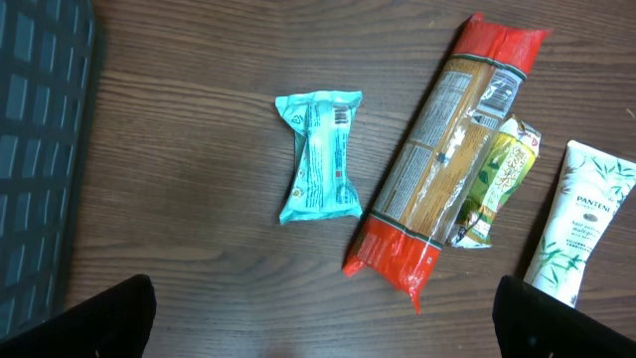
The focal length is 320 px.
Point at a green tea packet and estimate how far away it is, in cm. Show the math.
Location: (509, 162)
Endpoints: (464, 247), (527, 124)
Apparent size = √((527 - 464)² + (247 - 124)²) = 138 px
Real size ≈ 14.0 cm
Distance from the camera = focal length × real size / apparent size = 320 × 14.0 / 138 = 32.5 cm
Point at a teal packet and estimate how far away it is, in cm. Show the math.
Location: (316, 112)
Endpoints: (318, 92), (323, 218)
Apparent size = √((323 - 318)² + (218 - 92)²) = 126 px
Real size ≈ 12.3 cm
Distance from the camera = focal length × real size / apparent size = 320 × 12.3 / 126 = 31.2 cm
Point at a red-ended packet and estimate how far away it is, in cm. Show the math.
Location: (404, 232)
Endpoints: (386, 278), (503, 26)
Apparent size = √((503 - 386)² + (278 - 26)²) = 278 px
Real size ≈ 26.6 cm
Distance from the camera = focal length × real size / apparent size = 320 × 26.6 / 278 = 30.6 cm
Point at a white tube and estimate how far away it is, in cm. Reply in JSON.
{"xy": [597, 179], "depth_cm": 34.2}
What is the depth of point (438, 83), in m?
0.328
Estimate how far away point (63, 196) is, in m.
0.279
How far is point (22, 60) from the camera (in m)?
0.198
